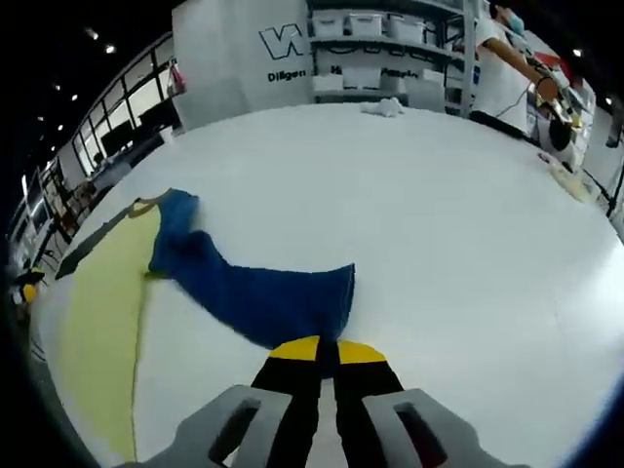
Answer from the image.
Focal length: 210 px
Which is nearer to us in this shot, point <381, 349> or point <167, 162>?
That would be point <381, 349>.
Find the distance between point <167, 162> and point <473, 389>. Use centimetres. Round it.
My estimate is 82 cm.
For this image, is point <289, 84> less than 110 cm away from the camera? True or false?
false
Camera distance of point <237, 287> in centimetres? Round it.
Somewhere near 16 cm.
